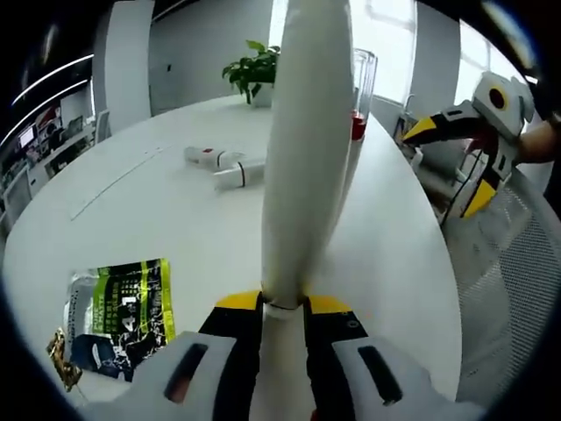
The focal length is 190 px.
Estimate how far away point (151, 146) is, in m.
0.377
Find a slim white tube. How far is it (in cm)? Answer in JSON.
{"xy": [312, 107], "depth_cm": 4.1}
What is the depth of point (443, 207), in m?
1.212
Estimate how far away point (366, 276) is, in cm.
15.6
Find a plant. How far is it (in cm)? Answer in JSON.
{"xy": [258, 69], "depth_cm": 64.3}
